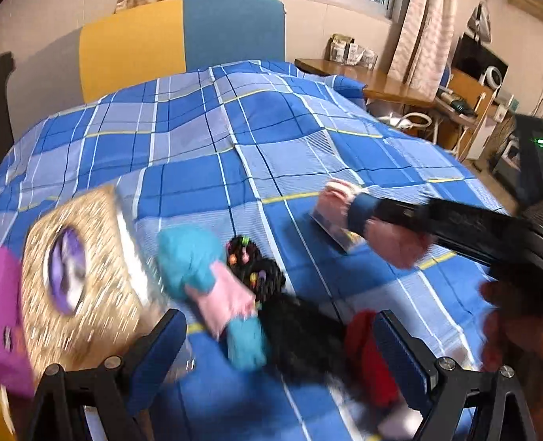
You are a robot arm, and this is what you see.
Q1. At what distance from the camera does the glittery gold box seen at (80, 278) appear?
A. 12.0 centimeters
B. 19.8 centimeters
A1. A

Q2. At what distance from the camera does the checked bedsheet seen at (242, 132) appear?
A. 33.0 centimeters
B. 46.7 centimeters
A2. B

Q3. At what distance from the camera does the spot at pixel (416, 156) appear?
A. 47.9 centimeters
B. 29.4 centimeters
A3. A

